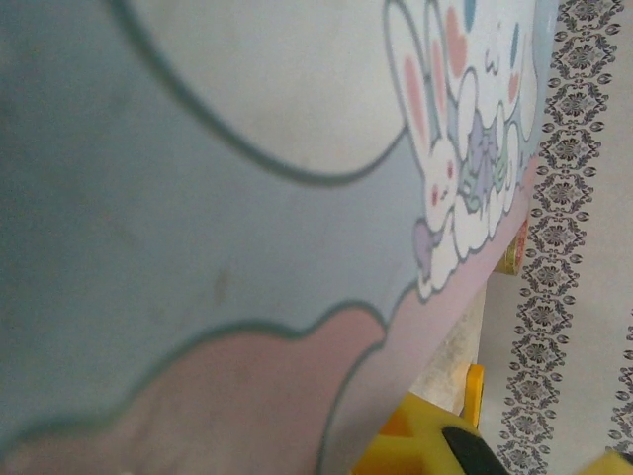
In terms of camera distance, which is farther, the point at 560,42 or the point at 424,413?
the point at 560,42

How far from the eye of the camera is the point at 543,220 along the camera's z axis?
0.552 metres

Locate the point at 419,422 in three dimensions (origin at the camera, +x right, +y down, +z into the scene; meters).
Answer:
(0.018, 0.030, 0.065)

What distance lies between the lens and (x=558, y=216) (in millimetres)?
541

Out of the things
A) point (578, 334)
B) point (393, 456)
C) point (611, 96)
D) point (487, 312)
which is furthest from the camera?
point (487, 312)

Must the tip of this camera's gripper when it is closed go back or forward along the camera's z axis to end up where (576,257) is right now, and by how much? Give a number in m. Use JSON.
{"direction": "forward", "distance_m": 0.441}

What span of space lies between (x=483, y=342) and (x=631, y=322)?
19.2cm

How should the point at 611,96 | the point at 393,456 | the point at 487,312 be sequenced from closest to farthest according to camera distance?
the point at 393,456 < the point at 611,96 < the point at 487,312

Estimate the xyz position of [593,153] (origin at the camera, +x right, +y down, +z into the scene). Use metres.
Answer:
(0.378, -0.116, 0.512)

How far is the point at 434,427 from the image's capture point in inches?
2.48

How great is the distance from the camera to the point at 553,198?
1.781ft

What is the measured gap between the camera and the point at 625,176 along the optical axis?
0.496 m

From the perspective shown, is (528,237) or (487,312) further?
(487,312)

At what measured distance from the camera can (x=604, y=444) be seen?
0.538 metres

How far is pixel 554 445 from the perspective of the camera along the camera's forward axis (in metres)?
0.575

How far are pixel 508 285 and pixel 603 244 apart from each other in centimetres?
13.2

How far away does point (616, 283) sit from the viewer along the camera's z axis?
1.679 feet

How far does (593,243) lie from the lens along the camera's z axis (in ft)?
1.711

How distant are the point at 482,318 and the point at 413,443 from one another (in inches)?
21.62

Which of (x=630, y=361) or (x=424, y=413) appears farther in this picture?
(x=630, y=361)

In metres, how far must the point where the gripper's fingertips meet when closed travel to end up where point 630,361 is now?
0.611

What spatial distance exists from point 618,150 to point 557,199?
8.9 centimetres

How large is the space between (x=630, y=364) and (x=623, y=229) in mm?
181

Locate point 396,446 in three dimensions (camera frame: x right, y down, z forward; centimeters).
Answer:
(1.3, 3.1, 5.9)

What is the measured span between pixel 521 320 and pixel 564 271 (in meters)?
0.093

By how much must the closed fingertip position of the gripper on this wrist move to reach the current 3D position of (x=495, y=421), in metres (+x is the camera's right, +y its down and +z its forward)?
(0.296, 0.255, 0.525)

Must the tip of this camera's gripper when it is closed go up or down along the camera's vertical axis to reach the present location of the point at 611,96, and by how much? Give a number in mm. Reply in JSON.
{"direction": "up", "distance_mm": 220}
